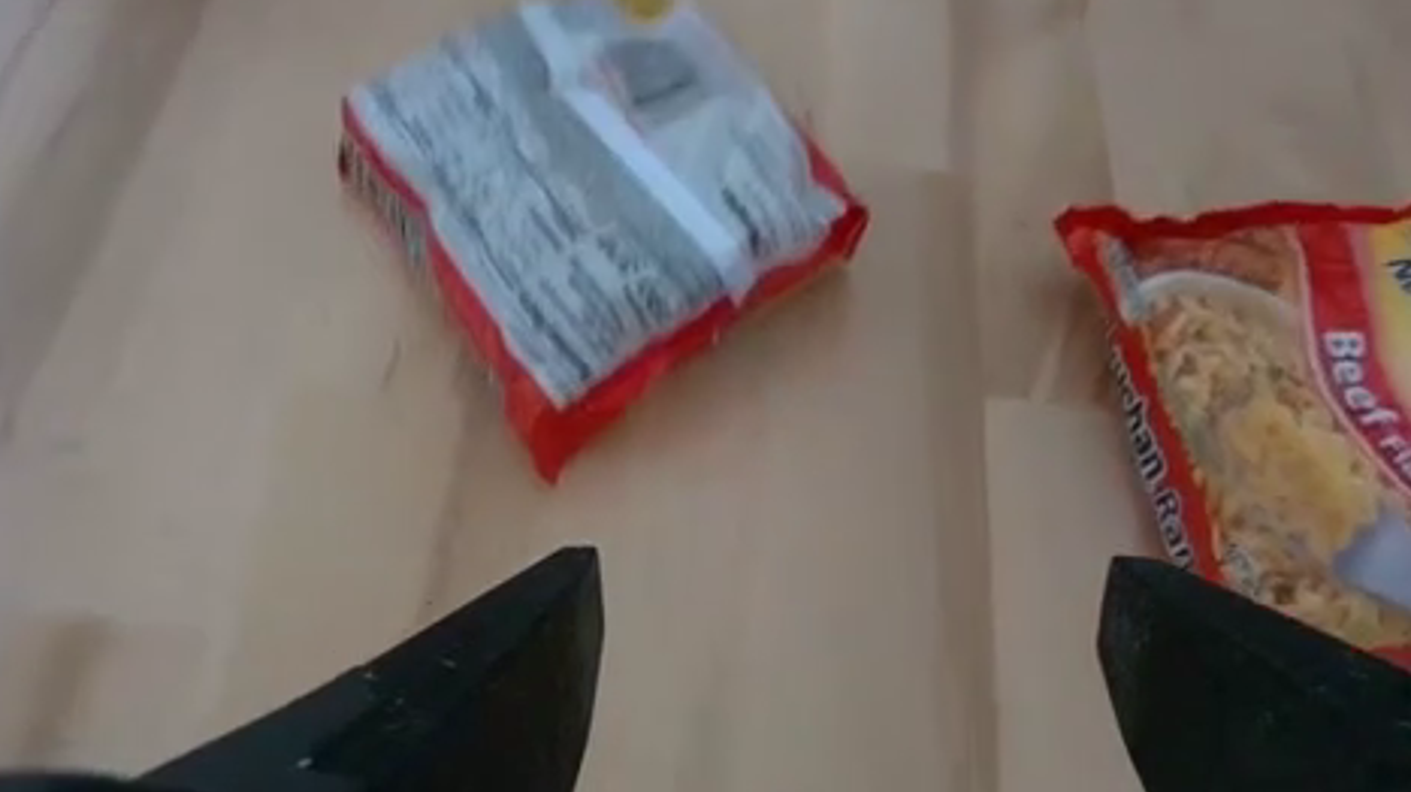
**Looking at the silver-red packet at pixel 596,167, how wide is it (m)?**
0.104 meters

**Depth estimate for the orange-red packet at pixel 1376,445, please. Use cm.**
22.5 centimeters

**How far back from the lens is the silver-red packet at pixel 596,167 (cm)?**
25.1 centimeters

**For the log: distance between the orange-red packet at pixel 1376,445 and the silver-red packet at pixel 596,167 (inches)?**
7.9 inches

